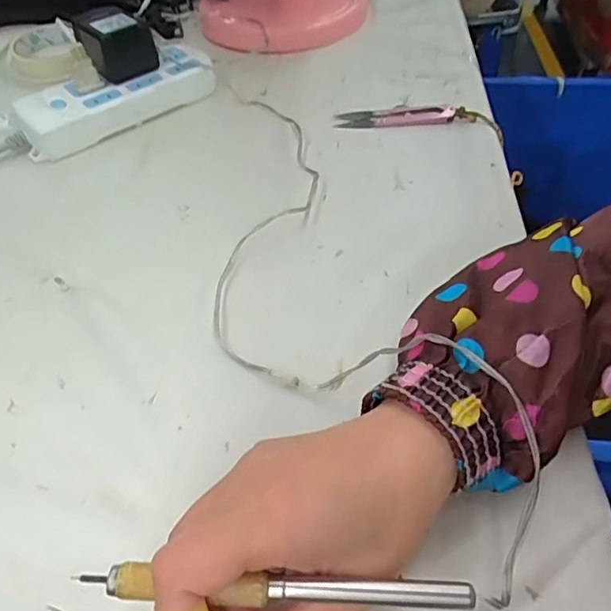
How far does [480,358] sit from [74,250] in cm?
29.2

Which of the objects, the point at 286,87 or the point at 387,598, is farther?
the point at 286,87

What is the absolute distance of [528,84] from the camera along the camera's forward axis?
1.10 m

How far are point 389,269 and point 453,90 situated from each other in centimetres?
24.3

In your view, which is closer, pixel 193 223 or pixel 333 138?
pixel 193 223

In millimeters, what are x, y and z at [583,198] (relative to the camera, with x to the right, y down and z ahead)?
(672, -257, 1326)

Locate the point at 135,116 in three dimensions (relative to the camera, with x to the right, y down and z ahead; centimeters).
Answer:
(-15.7, -17.4, 50.2)

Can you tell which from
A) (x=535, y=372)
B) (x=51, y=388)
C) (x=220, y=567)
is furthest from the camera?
(x=51, y=388)

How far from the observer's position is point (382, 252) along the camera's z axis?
0.37 meters

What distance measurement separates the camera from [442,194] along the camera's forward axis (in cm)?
40.7

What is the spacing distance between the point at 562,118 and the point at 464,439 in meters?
1.13

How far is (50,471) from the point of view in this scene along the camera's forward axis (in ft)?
0.92

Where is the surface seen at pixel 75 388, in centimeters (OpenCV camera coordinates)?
(-13.4, 4.8, 31.6)

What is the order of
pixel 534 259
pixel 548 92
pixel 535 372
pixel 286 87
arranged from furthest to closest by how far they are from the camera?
pixel 548 92
pixel 286 87
pixel 534 259
pixel 535 372

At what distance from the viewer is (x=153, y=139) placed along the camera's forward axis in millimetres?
488

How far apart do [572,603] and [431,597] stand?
0.266ft

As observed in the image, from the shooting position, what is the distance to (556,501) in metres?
0.26

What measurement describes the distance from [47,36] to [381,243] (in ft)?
1.65

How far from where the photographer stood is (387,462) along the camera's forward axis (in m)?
0.20

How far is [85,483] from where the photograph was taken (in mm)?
277

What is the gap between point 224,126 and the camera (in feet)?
1.63

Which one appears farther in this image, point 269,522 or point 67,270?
point 67,270

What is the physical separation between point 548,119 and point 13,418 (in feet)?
3.81
